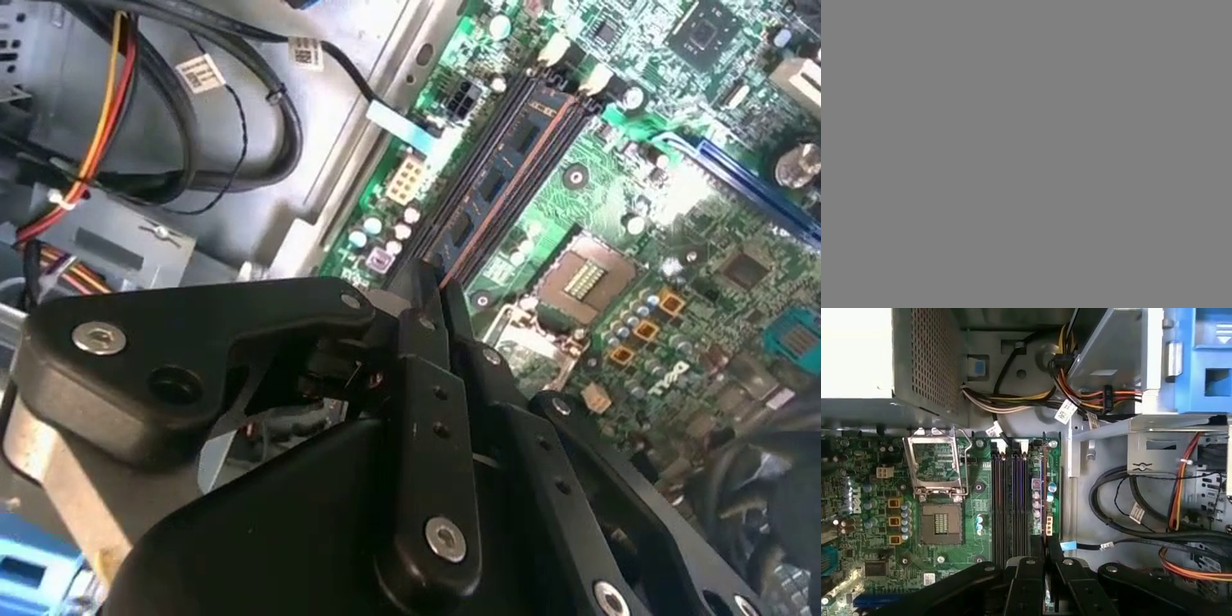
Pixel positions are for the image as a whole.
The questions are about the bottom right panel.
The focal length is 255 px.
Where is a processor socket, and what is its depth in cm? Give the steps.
Position in the image: (943, 523)
Endpoints: (921, 524), (962, 524)
Size in pixels = 962 - 921 = 41 px
Actual size ~ 4.0 cm
Depth = focal length * actual size / size in pixels = 255 * 4.0 / 41 = 24.9 cm
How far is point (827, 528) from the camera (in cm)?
24.7
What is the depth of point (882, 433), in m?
0.25
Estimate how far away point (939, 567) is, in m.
0.26
